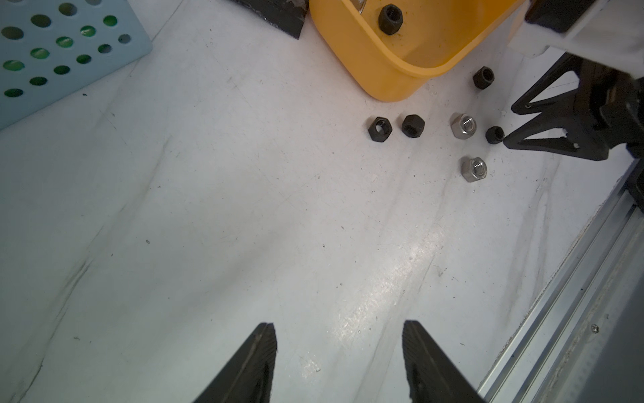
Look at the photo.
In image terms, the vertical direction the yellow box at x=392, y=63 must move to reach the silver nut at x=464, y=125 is down.
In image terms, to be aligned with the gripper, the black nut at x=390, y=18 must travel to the left.
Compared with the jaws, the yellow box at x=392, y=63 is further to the right in the image.
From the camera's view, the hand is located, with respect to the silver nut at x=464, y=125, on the left.
